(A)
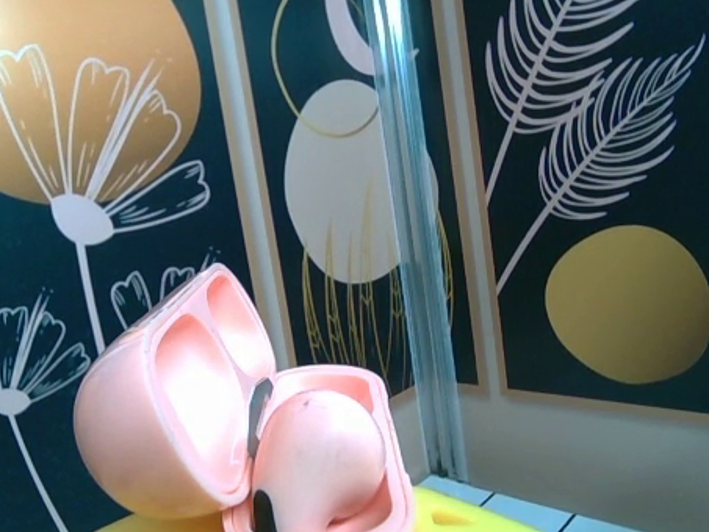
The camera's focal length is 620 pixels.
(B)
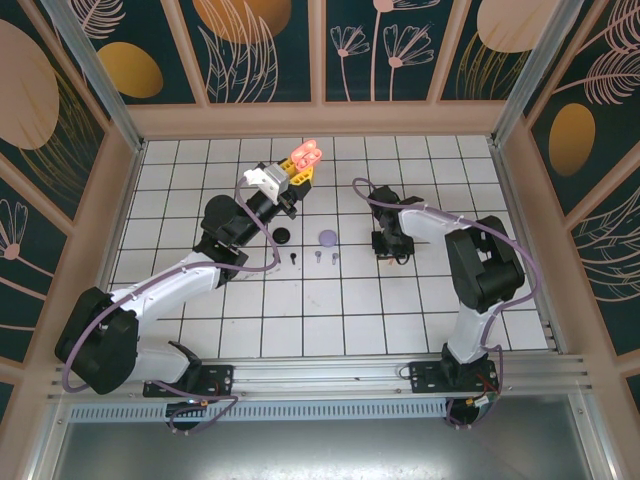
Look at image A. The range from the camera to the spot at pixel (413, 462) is 34.1 inches.
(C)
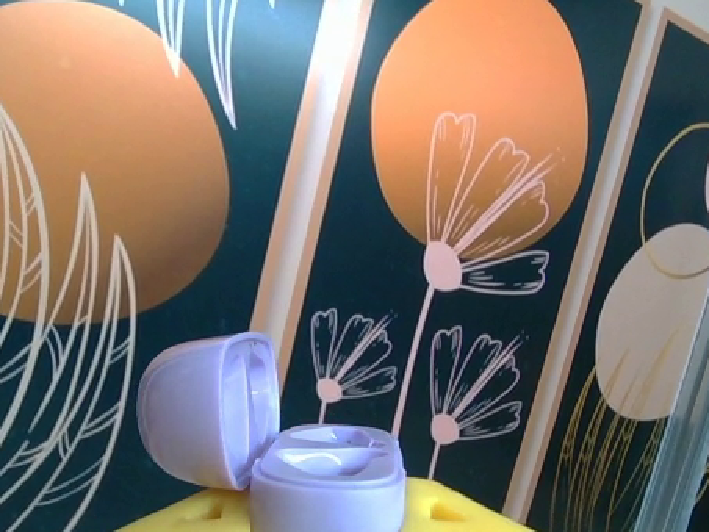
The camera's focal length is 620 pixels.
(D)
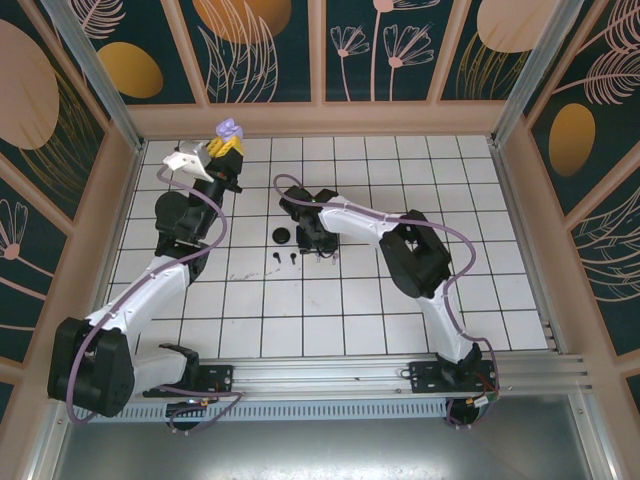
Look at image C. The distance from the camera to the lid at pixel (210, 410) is 3.0 inches.
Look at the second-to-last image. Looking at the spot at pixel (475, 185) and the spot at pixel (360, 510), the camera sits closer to the spot at pixel (360, 510).
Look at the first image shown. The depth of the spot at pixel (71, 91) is 20.3 inches.
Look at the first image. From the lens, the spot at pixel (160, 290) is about 22.6 inches away.
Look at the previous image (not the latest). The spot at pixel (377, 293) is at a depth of 22.6 inches.
